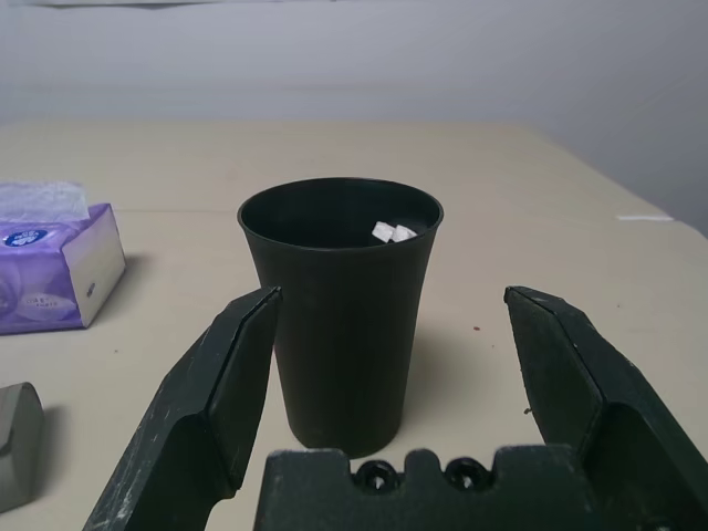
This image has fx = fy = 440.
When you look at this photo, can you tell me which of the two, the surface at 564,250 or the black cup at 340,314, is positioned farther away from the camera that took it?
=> The surface at 564,250.
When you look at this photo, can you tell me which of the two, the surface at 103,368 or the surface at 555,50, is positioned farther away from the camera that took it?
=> The surface at 555,50.
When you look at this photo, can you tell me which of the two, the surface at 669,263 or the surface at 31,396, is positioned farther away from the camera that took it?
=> The surface at 669,263.
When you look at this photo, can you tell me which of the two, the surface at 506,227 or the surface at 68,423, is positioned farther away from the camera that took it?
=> The surface at 506,227.
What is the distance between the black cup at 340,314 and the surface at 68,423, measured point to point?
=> 16.5 centimeters.
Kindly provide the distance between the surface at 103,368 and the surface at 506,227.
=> 38.5 centimeters.
